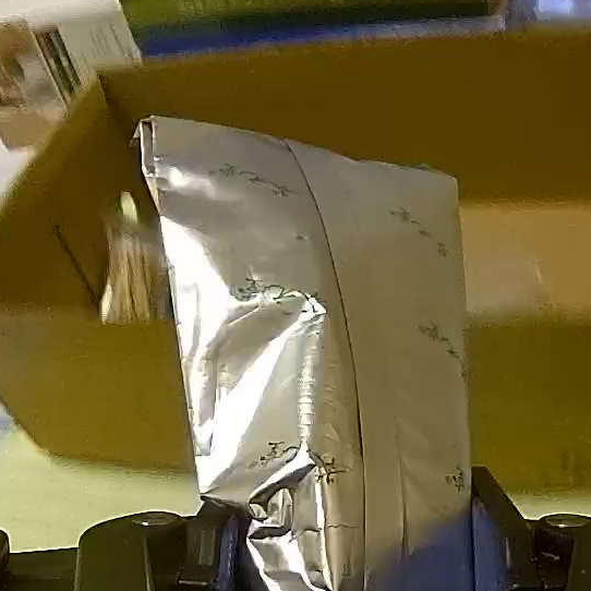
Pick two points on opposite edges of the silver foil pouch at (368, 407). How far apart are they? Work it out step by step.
Actual size ≈ 4.2 cm
Edges: (190, 420), (465, 401)
Apparent size = √((465 - 190)² + (420 - 401)²) = 276 px
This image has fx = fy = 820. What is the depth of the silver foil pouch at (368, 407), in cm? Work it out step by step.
Depth = focal length · actual size / apparent size = 820 · 4.2 / 276 = 12.5 cm
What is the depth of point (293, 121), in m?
0.501
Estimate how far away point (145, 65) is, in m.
0.490
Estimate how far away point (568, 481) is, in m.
0.363
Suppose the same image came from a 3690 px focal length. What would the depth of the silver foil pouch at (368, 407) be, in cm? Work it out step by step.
Depth = focal length · actual size / apparent size = 3690 · 4.2 / 276 = 56.2 cm
